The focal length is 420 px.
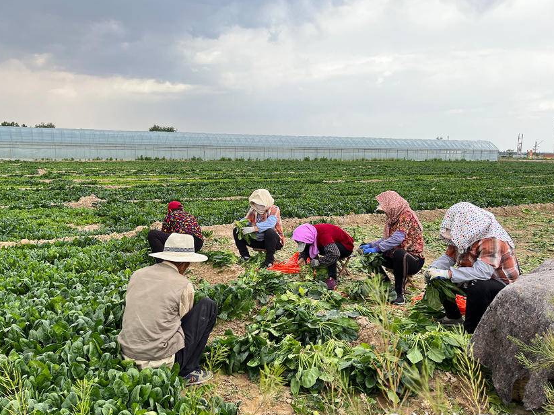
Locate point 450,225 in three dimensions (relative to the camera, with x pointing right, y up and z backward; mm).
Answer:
(2089, -220, -5156)

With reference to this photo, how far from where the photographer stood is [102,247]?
27.3 feet

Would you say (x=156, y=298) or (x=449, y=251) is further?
(x=449, y=251)

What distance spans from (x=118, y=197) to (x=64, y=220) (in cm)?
552

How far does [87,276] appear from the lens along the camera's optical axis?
6236mm

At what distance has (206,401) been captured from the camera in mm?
3266

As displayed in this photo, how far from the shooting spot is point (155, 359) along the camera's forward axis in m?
3.76

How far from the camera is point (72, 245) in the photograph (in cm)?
899

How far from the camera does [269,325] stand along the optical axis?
4.87 m

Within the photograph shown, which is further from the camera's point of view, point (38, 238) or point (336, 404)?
point (38, 238)

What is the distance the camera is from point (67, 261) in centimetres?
686

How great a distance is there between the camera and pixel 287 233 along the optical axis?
12.2 metres

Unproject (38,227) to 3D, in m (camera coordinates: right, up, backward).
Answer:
(-6.46, -0.53, -11.37)

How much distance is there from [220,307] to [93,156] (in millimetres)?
52207

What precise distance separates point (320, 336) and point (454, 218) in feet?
6.88

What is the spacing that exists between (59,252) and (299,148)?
5560cm

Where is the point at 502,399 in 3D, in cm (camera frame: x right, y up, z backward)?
(197, -168, -373)

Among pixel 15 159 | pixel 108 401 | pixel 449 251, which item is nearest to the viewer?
pixel 108 401

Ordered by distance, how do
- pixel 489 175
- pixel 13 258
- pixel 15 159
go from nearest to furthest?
pixel 13 258, pixel 489 175, pixel 15 159

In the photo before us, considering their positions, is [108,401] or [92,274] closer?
[108,401]

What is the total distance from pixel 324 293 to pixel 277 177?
917 inches

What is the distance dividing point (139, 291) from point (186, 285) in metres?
0.42

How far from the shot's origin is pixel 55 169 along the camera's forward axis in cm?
3418
